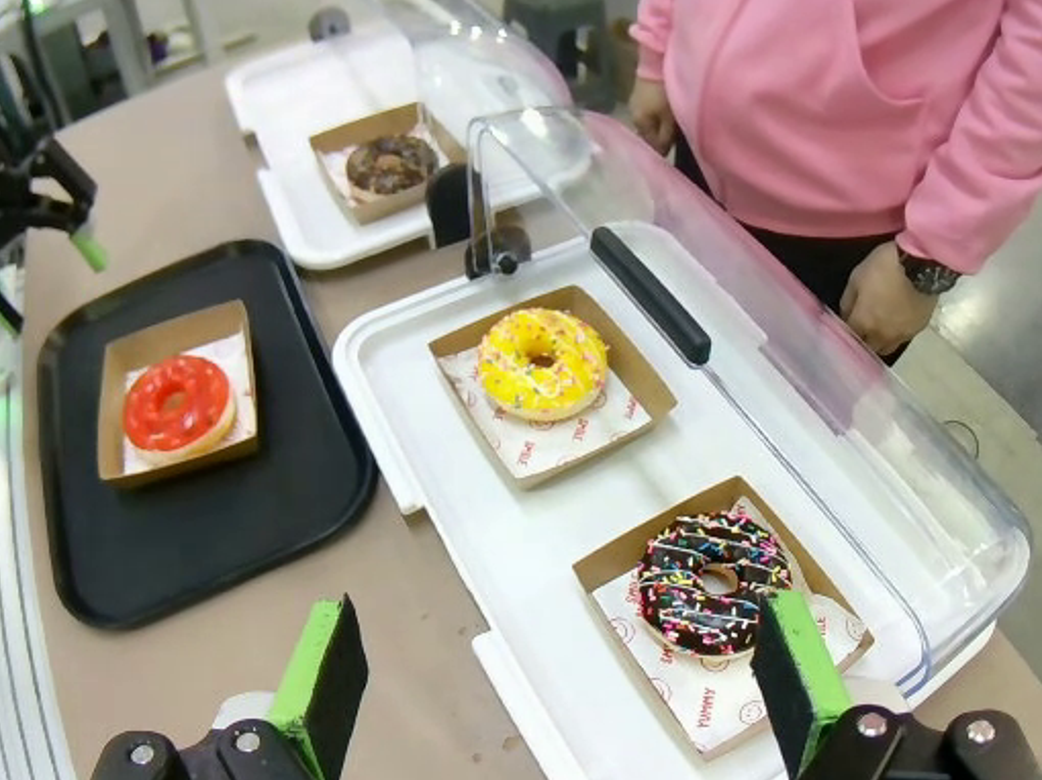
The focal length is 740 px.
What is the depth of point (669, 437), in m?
0.529
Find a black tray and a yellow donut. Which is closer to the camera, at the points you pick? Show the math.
Black tray: pixel (144, 552), depth: about 45.0 cm
Yellow donut: pixel (544, 362), depth: about 54.3 cm
Depths: 45.0 < 54.3
Answer: black tray
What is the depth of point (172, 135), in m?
0.788
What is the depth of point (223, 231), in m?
0.667
